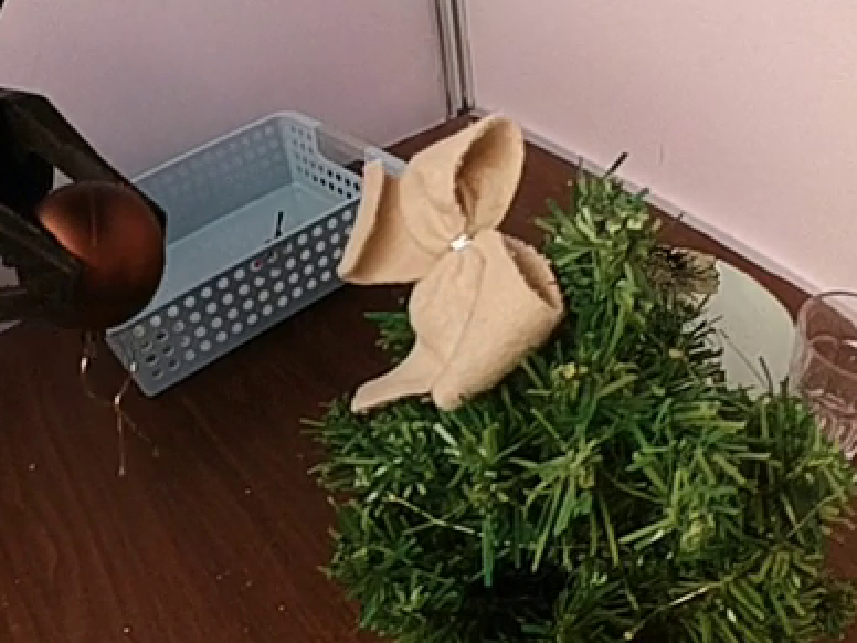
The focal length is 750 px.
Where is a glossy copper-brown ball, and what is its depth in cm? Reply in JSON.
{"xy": [100, 257], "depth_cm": 21.1}
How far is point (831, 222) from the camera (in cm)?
51.5
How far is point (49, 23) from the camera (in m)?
0.63
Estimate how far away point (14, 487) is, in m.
0.55
